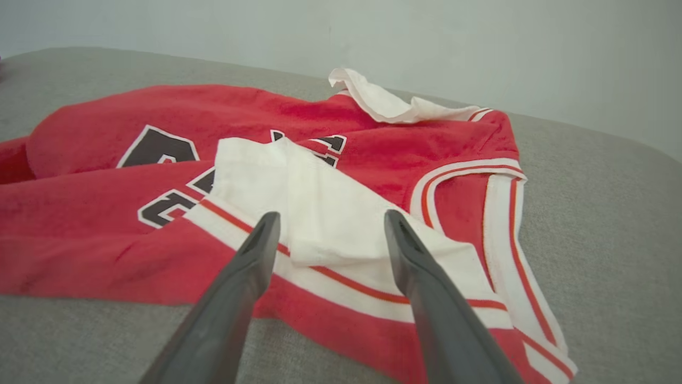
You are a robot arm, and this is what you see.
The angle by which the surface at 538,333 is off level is 3°.
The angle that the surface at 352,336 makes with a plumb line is 69°.
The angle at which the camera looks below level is 43°.
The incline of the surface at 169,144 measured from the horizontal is 32°.
